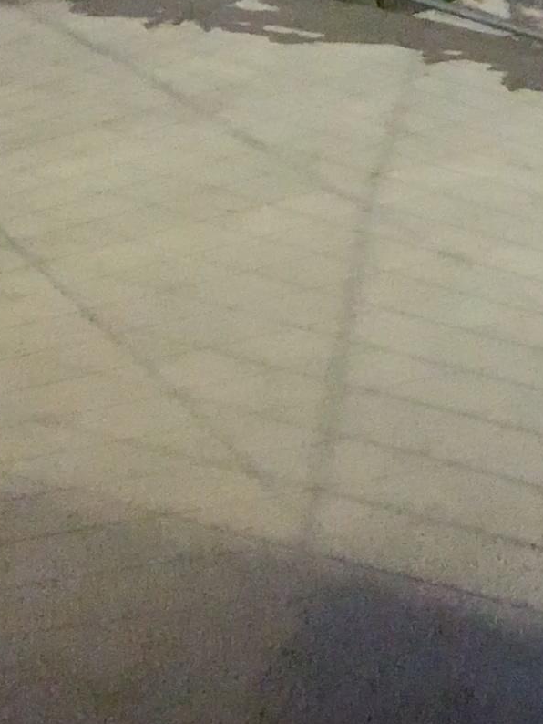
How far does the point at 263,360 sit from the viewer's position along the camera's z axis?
120 inches

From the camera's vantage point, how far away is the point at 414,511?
2525 millimetres

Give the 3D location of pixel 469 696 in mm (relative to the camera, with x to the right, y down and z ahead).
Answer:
(280, 468, 2089)

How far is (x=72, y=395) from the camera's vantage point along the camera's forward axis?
2.97 m

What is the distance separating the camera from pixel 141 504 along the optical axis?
260cm

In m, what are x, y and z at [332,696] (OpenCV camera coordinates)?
(0.09, 0.47, 2.11)

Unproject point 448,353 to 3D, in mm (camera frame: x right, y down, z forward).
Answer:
(370, -17, 3028)

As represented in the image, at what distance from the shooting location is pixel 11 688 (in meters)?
2.16

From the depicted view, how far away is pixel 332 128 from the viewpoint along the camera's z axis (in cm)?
434

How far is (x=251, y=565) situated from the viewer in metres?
2.42

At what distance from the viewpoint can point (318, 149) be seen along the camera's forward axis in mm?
4189

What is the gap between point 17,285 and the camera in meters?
3.47
